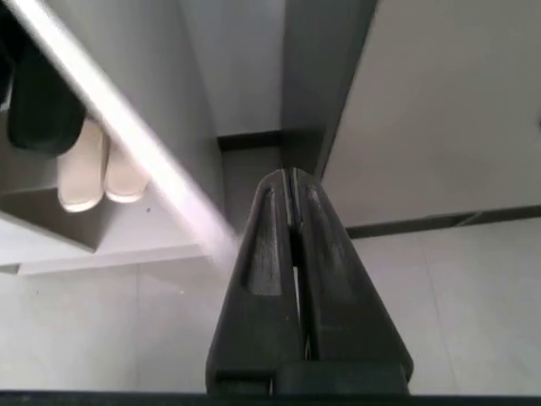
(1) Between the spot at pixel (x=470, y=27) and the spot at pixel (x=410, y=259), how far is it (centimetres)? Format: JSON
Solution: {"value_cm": 83.4}
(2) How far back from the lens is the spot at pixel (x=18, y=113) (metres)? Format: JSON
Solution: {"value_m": 0.390}
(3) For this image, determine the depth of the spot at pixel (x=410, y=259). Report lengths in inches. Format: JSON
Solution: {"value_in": 39.1}
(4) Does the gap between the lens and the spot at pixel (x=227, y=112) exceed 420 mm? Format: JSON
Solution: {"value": true}
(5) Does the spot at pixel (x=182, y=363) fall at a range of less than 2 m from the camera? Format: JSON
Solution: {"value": true}
